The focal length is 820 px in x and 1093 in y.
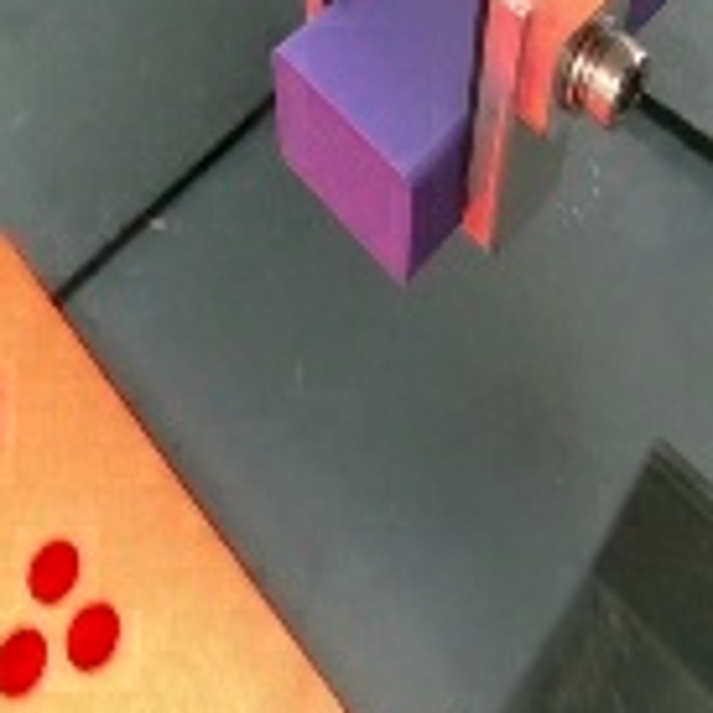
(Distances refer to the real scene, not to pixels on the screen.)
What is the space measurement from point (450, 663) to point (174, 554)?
9.4 cm

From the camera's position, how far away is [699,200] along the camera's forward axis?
13.25 inches

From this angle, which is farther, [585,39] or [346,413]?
[346,413]

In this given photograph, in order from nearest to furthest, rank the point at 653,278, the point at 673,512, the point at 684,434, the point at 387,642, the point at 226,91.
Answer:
the point at 673,512 < the point at 387,642 < the point at 684,434 < the point at 653,278 < the point at 226,91

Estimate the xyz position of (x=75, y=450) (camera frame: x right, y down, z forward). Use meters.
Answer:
(-0.086, 0.021, 0.253)

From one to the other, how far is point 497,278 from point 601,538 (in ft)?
0.291

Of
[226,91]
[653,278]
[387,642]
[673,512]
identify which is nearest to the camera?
[673,512]

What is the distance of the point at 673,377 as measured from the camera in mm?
305

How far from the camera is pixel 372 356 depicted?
12.50 inches

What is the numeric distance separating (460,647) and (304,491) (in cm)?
6.8

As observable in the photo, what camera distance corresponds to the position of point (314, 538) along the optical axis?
0.290 meters

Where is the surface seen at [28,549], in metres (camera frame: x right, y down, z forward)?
(-0.095, 0.042, 0.241)

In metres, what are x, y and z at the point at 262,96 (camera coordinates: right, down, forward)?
(-0.042, -0.088, 0.364)

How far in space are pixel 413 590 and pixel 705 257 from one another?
15.8 cm

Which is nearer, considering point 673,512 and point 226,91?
point 673,512

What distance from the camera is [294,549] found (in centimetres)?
28.9

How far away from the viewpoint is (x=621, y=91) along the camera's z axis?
10.5 cm

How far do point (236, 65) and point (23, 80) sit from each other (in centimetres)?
8.9

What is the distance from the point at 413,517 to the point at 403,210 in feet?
0.572

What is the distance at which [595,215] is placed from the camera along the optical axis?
337mm

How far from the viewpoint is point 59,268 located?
1.082 ft

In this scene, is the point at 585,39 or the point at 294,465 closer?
the point at 585,39

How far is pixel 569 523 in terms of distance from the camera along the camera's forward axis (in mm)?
286
